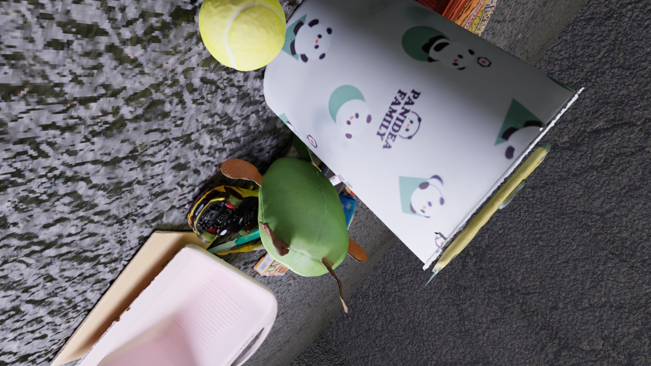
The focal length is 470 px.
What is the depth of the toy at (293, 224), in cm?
56.9
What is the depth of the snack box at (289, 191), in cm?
74.0
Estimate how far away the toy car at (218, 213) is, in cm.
60.5
